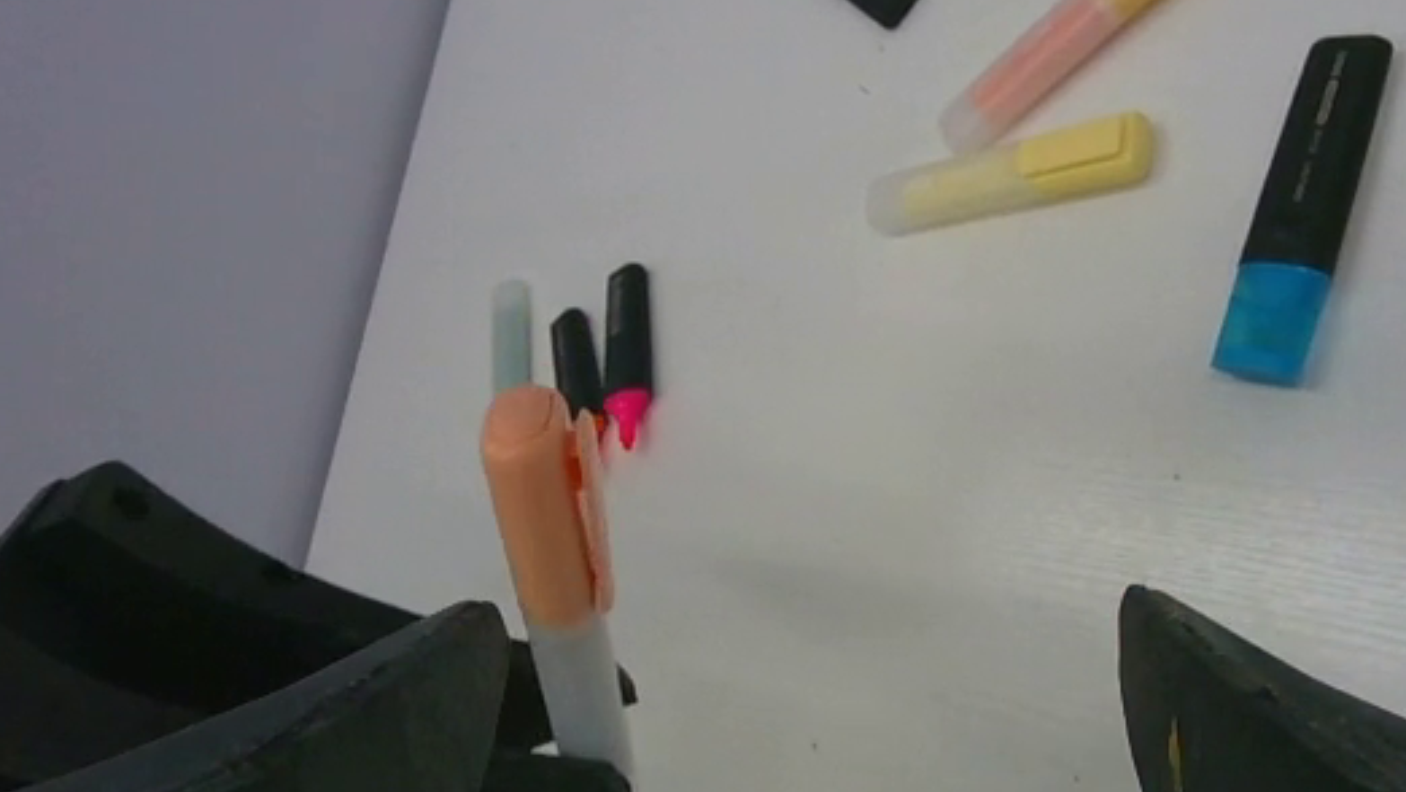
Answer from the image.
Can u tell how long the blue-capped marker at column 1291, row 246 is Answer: 10.4 centimetres
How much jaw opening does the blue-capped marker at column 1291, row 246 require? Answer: 2.5 centimetres
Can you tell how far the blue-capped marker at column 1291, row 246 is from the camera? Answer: 30.1 centimetres
